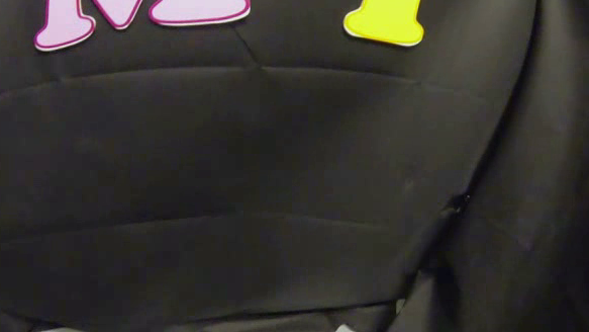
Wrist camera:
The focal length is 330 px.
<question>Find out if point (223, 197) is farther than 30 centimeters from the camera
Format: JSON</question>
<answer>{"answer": true}</answer>
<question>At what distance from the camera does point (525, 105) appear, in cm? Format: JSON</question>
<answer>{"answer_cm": 54.4}</answer>
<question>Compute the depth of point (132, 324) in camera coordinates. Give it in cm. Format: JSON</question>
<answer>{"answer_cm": 65.6}</answer>
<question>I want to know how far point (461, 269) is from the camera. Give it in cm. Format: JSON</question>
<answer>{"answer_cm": 65.4}</answer>
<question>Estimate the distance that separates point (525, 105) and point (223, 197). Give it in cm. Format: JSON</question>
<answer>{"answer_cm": 65.0}</answer>
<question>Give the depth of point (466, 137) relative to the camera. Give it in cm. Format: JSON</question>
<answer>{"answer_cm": 58.7}</answer>
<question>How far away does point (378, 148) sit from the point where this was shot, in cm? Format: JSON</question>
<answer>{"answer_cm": 57.1}</answer>
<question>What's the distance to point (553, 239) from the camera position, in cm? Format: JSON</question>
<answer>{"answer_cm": 49.7}</answer>
